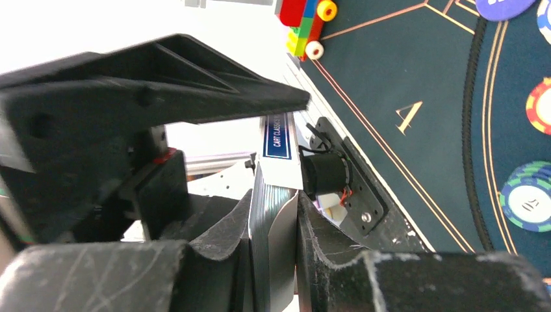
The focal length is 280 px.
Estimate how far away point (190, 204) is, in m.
0.204
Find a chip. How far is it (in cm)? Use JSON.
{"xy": [538, 106], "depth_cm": 19.6}
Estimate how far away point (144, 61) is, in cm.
12.9
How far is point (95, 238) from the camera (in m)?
0.147
